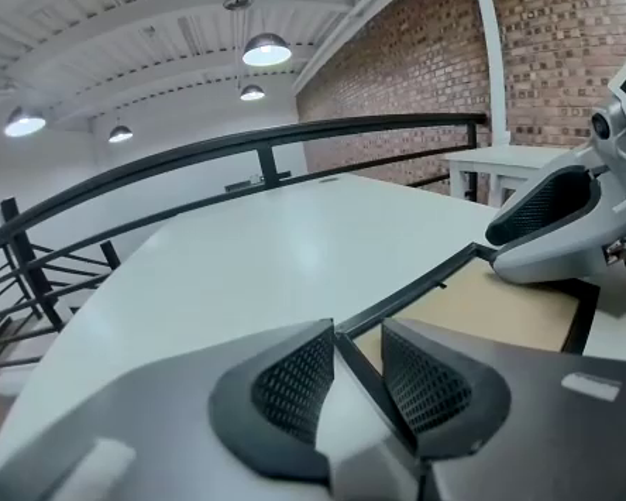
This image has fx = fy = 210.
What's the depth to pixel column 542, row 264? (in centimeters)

approximately 7.6 cm

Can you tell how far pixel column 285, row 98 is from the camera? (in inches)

approximately 203.1 in

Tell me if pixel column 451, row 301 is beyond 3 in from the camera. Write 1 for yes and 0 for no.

1

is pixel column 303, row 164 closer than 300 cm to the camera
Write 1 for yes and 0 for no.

0

